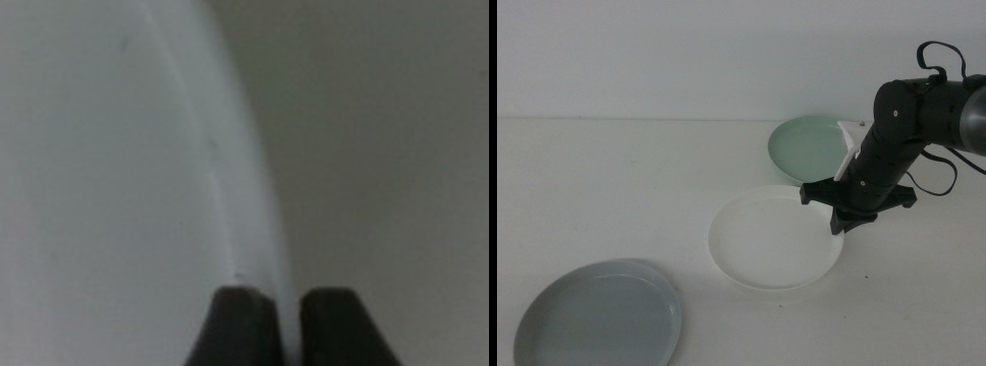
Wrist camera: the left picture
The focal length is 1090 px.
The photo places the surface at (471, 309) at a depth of 15.0 cm.
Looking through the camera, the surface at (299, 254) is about 15.2 cm away.
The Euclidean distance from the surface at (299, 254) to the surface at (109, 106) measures 4.0 cm.
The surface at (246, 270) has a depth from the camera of 13.6 cm.
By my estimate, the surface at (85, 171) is 12.8 cm from the camera.
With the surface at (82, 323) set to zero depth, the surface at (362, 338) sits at -2.7 cm.
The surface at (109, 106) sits 12.6 cm from the camera.
